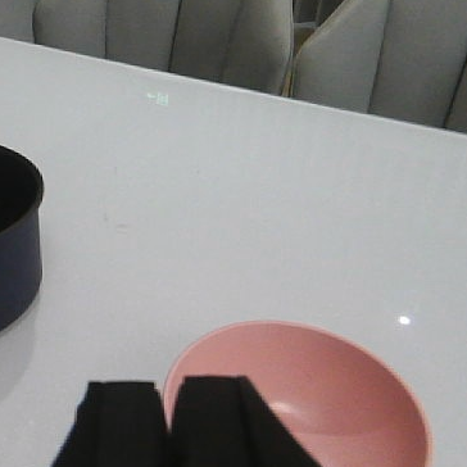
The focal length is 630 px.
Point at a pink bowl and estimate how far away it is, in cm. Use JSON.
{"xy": [312, 411], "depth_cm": 37.6}
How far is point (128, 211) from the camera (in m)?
0.59
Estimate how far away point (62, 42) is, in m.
1.17
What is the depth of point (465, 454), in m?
0.38
